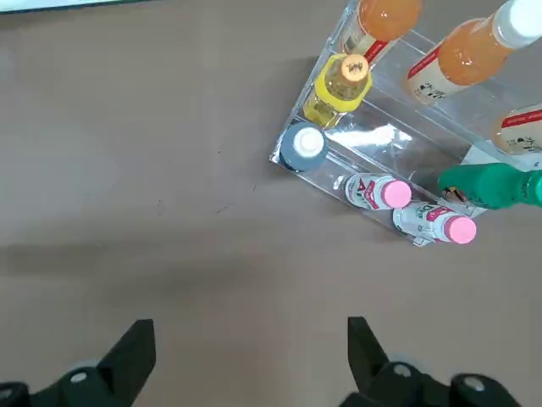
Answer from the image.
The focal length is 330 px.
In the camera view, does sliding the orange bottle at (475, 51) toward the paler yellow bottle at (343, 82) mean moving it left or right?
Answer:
left
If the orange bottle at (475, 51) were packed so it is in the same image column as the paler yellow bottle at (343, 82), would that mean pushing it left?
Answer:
yes
